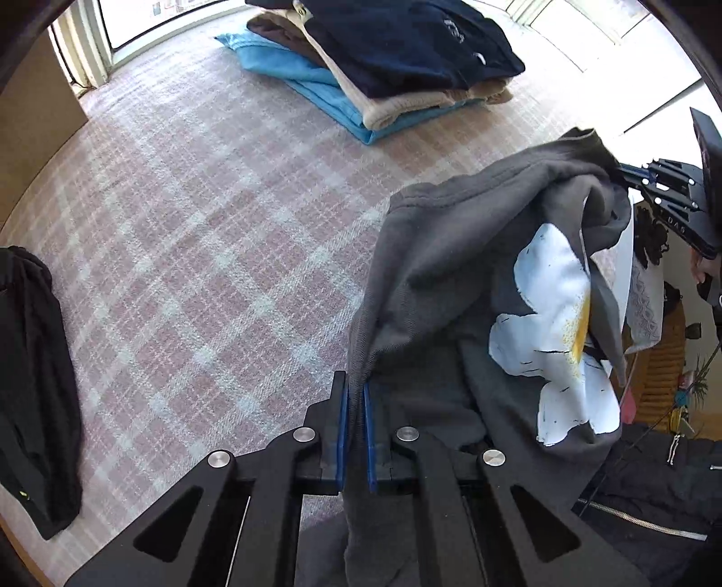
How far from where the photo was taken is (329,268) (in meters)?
0.18

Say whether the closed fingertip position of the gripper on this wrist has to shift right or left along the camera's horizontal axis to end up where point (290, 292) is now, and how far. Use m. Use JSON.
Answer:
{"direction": "left", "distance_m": 0.043}

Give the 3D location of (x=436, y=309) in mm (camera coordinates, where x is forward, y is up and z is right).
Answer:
(142, -1, 40)

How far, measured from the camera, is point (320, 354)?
0.568 feet

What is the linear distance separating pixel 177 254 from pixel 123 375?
0.09 m

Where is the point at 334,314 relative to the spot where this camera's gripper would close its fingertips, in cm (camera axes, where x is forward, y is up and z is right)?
(4.9, 2.9, -1.6)

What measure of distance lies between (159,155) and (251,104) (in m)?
0.09

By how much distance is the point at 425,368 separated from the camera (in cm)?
15.8

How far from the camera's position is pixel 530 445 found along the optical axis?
5.61 inches

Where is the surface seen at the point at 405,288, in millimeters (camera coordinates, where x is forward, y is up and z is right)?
(134, 9, 23)

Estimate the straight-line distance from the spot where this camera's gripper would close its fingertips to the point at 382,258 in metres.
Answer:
0.06

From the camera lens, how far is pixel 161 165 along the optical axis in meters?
0.16

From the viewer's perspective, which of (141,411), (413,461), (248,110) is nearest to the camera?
(413,461)

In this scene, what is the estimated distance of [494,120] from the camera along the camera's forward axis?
27.2 centimetres

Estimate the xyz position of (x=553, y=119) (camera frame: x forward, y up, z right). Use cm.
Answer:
(34.3, 35.7, 37.1)

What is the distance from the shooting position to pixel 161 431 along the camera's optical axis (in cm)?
13.6

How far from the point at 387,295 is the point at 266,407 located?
10.2cm

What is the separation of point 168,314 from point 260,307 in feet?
0.21

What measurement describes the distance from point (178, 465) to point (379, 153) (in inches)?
11.13

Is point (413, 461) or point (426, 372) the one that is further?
point (426, 372)

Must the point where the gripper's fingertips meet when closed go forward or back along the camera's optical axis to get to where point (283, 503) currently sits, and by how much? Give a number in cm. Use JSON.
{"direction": "back", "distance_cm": 8.0}

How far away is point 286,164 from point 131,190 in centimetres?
13.1

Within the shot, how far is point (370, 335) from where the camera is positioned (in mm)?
125

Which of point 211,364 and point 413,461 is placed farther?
point 211,364

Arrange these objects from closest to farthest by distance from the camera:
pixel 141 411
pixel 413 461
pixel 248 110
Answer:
pixel 413 461
pixel 141 411
pixel 248 110

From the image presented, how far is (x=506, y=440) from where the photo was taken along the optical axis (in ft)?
0.48
